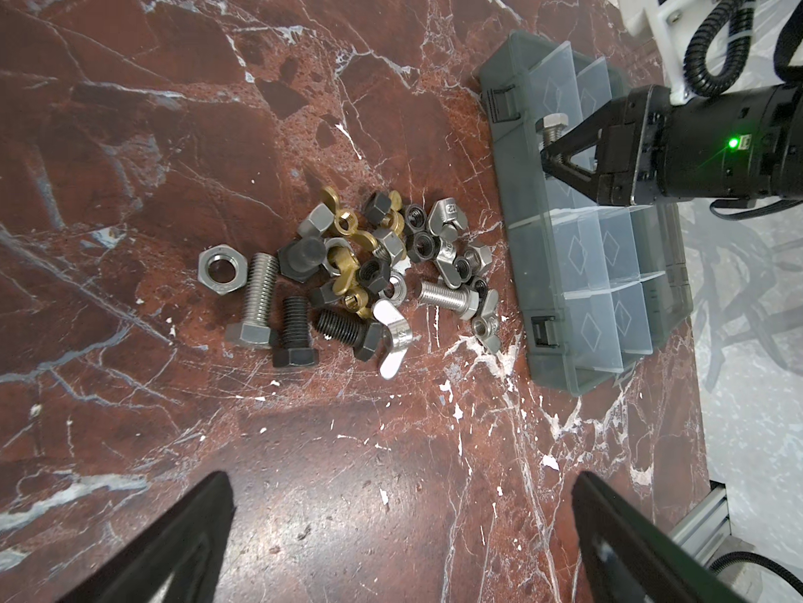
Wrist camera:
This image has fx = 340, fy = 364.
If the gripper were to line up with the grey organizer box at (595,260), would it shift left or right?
right

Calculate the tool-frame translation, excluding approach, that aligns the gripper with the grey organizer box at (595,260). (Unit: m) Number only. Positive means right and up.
[0.183, -0.025]

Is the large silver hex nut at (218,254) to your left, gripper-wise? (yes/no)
yes

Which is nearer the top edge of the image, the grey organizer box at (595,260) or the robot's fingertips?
the grey organizer box at (595,260)

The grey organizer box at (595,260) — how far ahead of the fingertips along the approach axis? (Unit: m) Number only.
0.241

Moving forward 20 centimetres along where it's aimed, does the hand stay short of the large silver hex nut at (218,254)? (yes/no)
no

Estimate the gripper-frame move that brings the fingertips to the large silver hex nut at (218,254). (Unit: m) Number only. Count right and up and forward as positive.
[-0.101, 0.026, 0.113]

